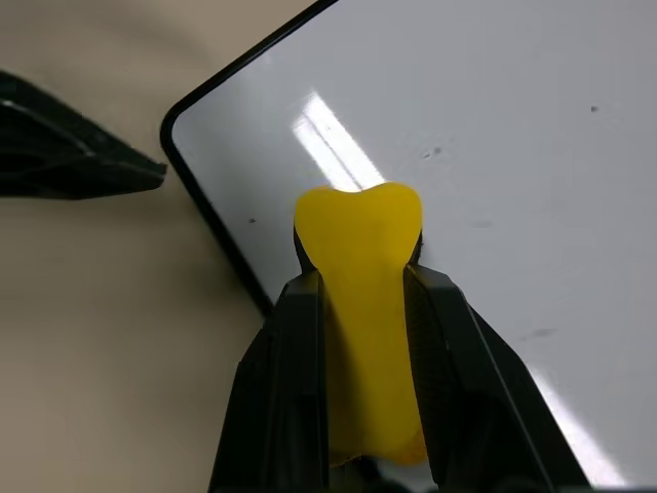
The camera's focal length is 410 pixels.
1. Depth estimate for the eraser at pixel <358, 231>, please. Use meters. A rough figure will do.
Its depth is about 0.10 meters.
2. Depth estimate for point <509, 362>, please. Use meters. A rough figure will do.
Its depth is about 0.07 meters.
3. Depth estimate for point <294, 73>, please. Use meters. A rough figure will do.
Its depth is about 0.13 meters.
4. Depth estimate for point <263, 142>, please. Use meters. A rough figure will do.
Its depth is about 0.13 meters.
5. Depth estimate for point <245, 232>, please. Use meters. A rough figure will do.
Its depth is about 0.12 meters.
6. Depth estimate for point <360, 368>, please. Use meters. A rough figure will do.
Its depth is about 0.09 meters.
